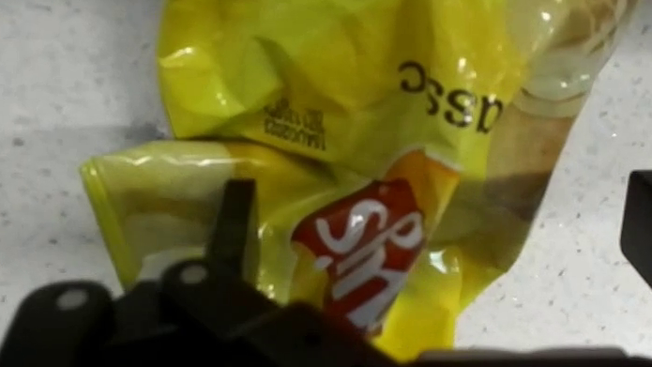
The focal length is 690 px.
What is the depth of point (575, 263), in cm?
23.5
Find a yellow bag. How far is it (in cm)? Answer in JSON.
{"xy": [354, 20], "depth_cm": 13.2}
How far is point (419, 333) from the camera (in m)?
0.168
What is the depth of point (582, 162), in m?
0.215
